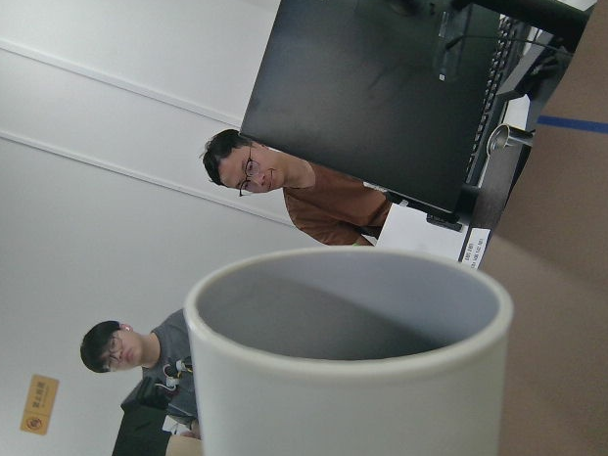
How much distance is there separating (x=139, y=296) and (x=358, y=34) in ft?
7.503

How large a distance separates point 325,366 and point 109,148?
2523 mm

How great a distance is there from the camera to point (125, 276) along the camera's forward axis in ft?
8.291

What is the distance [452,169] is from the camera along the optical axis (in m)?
0.637

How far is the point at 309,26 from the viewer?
59.7 cm

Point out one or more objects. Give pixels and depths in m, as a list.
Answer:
- cup (354, 388): 0.085 m
- table (562, 221): 0.471 m

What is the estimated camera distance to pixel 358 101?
60.5 cm

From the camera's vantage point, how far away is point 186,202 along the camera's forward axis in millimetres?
2465

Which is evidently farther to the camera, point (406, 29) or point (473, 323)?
point (406, 29)

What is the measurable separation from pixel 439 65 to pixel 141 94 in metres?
2.002

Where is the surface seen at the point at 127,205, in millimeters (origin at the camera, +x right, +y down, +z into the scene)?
(-946, -123, 2437)

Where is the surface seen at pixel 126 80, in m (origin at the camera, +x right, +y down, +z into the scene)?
(-0.891, -0.742, 2.285)

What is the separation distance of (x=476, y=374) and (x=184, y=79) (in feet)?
8.010

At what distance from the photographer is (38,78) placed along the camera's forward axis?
2239 millimetres

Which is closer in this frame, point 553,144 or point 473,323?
point 473,323

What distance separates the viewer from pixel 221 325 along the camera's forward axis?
0.440 feet

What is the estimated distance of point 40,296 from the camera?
8.214 ft
